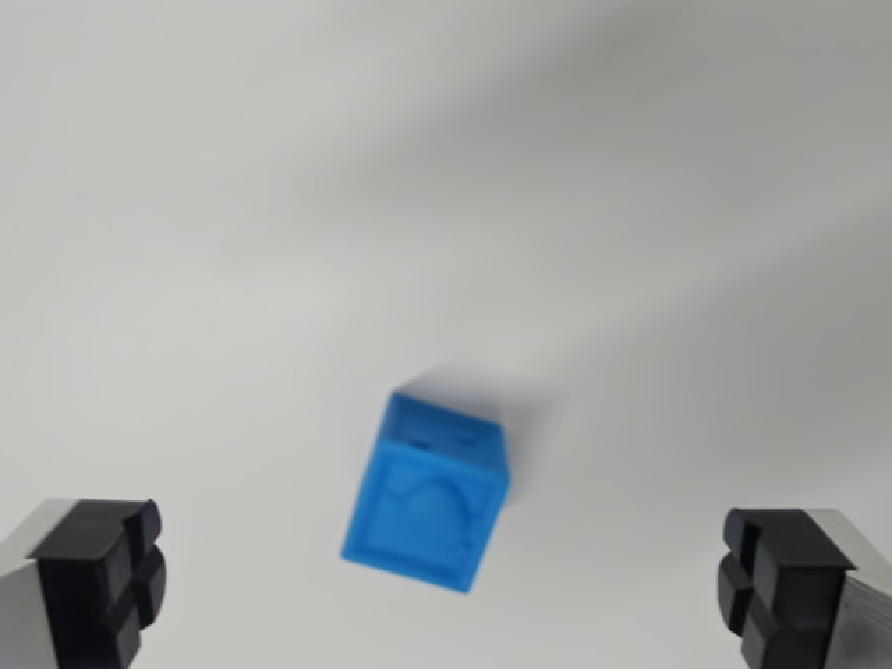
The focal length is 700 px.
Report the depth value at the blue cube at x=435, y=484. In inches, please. 10.5 in.
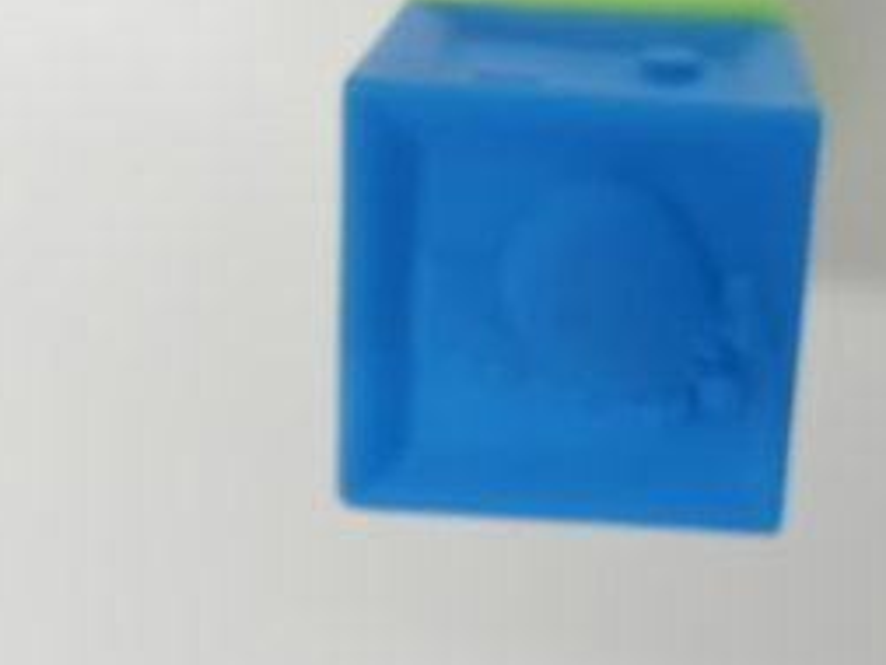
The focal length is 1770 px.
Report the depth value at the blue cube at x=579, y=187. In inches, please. 7.9 in.
